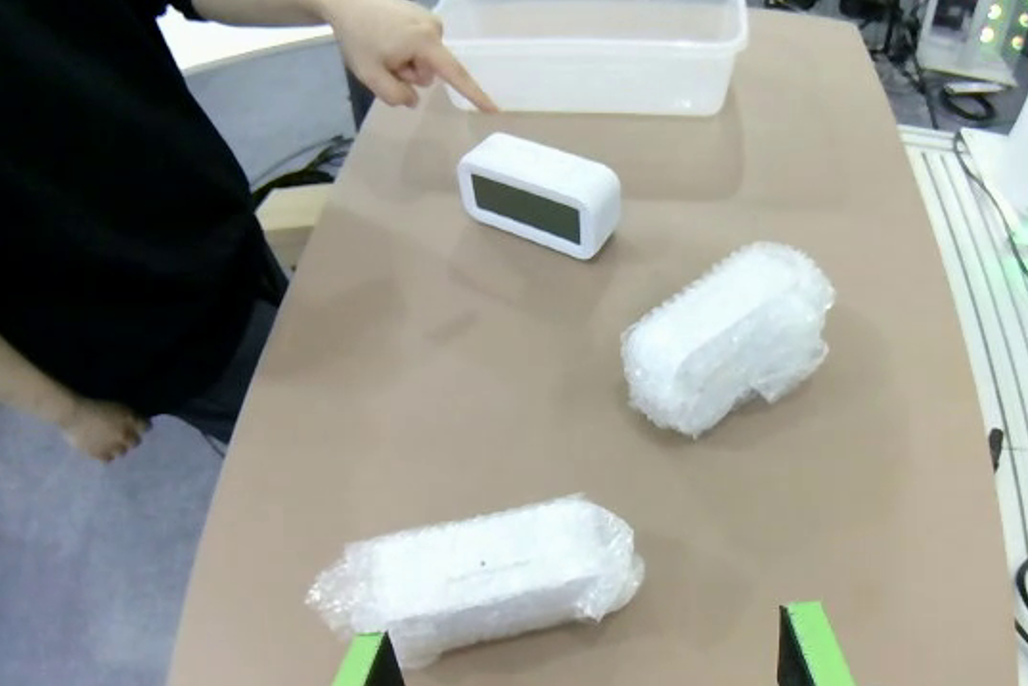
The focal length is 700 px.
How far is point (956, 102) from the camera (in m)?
2.077
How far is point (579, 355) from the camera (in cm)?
53.4
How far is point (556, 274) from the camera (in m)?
0.575
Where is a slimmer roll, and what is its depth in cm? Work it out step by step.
Pixel: (475, 579)
Opposite edges: (325, 621), (632, 544)
Span in pixels = √((632 − 325)² + (621 − 544)²) = 317 px
Physical span ≈ 17.3 cm
Distance = focal length × physical span / span in pixels = 700 × 17.3 / 317 = 38.2 cm
